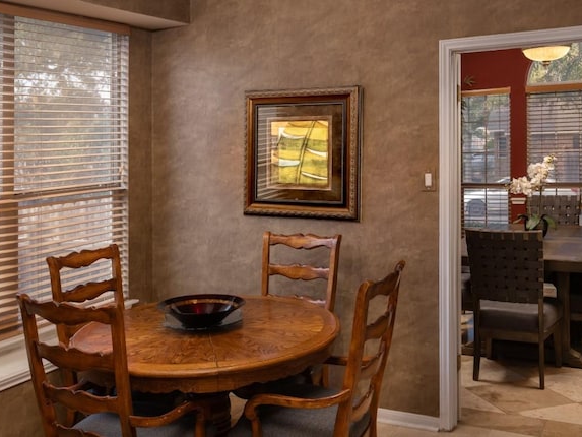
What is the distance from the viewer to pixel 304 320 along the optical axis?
2.93m

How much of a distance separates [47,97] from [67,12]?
482 millimetres

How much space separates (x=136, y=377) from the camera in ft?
7.52

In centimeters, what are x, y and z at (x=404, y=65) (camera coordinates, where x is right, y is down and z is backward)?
(61, -82, -362)

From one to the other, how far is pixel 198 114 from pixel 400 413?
2.16 m

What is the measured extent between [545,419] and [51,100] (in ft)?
10.8

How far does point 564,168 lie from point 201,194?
15.7 ft

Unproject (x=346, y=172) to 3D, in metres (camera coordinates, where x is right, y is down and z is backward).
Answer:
(0.31, -0.26, -3.79)

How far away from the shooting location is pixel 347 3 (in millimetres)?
3733

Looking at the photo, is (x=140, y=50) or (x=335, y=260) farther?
(x=140, y=50)

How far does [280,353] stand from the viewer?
247 centimetres

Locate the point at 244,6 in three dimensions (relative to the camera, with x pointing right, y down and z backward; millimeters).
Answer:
(-280, -1270, -4019)

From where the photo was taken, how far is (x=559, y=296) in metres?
4.79

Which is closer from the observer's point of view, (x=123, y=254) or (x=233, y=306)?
(x=233, y=306)

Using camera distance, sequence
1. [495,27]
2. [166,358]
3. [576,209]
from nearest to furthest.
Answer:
[166,358] < [495,27] < [576,209]

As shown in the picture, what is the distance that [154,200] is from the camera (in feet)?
14.4

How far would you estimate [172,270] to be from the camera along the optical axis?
436cm

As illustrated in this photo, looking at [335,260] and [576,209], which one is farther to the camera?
[576,209]

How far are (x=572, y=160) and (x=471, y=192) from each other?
1114 mm

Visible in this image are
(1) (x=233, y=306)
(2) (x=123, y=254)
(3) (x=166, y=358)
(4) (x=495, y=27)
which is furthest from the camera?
(2) (x=123, y=254)

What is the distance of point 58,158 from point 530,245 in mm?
2847

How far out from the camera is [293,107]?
12.9ft

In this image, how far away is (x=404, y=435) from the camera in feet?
11.8
